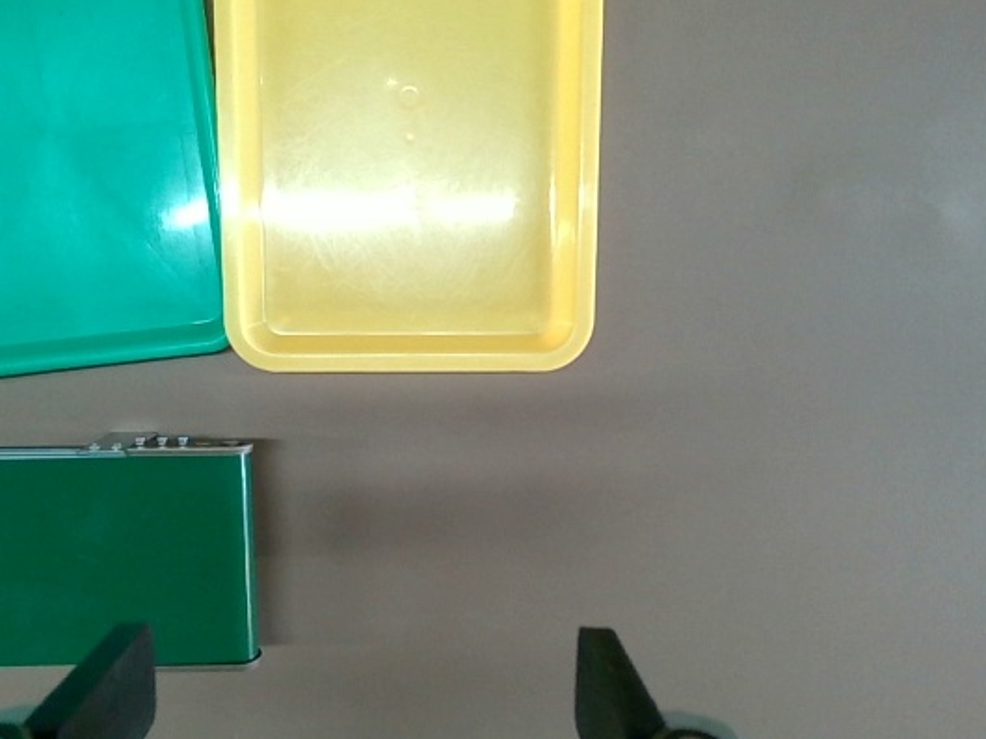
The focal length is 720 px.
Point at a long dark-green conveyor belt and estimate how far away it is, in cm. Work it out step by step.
Position in the image: (28, 557)
Edges: (38, 447), (41, 664)
Size in pixels = sqrt((41 - 38)**2 + (664 - 447)**2) = 217 px
Actual size ~ 15.4 cm
Distance = focal length * actual size / size in pixels = 720 * 15.4 / 217 = 51.1 cm
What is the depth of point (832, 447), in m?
0.56
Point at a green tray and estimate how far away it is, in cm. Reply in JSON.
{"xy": [28, 140], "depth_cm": 51.6}
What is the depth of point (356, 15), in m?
0.51
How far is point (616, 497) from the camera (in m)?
0.57
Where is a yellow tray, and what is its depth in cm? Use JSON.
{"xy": [408, 157], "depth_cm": 52.5}
